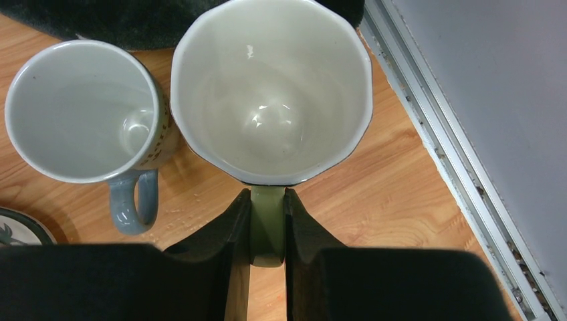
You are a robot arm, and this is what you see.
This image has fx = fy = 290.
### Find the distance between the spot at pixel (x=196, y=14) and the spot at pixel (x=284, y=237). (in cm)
Approx. 15.0 cm

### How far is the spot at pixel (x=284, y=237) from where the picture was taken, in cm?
Approx. 11.5 cm

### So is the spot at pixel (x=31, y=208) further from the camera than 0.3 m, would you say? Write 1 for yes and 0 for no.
0

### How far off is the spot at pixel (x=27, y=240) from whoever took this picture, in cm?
Approx. 20.1 cm

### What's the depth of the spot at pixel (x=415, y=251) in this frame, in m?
Approx. 0.033 m

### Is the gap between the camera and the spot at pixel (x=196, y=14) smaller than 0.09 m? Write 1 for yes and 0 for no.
0

